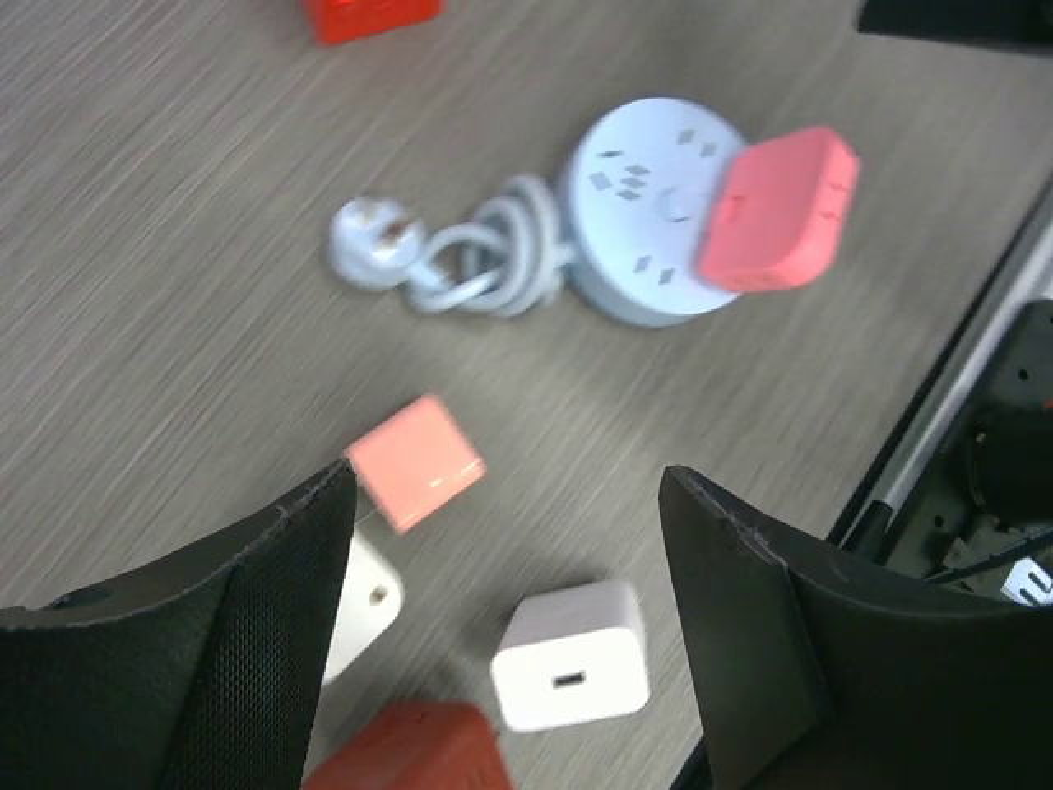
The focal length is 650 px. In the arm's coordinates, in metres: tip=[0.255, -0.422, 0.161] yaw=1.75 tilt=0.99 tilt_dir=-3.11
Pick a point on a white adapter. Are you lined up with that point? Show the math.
White adapter: at (568, 665)
Going straight down, the gripper lands at: (449, 470)
Gap right in the picture ≈ 0.040 m
Gap up in the picture ≈ -0.070 m
Picture right, in the arm's axes = (cos(yaw), sin(yaw)) = (cos(1.75), sin(1.75)) = (-0.178, 0.984)
Picture up, in the arm's axes = (-sin(yaw), cos(yaw)) = (-0.984, -0.178)
Move = gap right × picture right + gap up × picture up = 0.040 × (-0.178, 0.984) + (-0.070) × (-0.984, -0.178) = (0.062, 0.052) m
Goal = tip + move = (0.255, -0.422) + (0.062, 0.052) = (0.317, -0.370) m
Length of the move = √(0.062² + 0.052²) = 0.081 m
Lined up (within 0.02 m)? 0.081 ≥ 0.02, so no
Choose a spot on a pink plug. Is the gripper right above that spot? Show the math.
Pink plug: at (780, 213)
Going straight down, the gripper lands at: (449, 470)
Gap right in the picture ≈ 0.124 m
Gap up in the picture ≈ 0.102 m
Picture right, in the arm's axes = (cos(yaw), sin(yaw)) = (cos(1.75), sin(1.75)) = (-0.178, 0.984)
Picture up, in the arm's axes = (-sin(yaw), cos(yaw)) = (-0.984, -0.178)
Move = gap right × picture right + gap up × picture up = 0.124 × (-0.178, 0.984) + 0.102 × (-0.984, -0.178) = (-0.122, 0.104) m
Goal = tip + move = (0.255, -0.422) + (-0.122, 0.104) = (0.133, -0.318) m
Length of the move = √((-0.122)² + 0.104²) = 0.160 m
Lined up (within 0.02 m)? 0.160 ≥ 0.02, so no
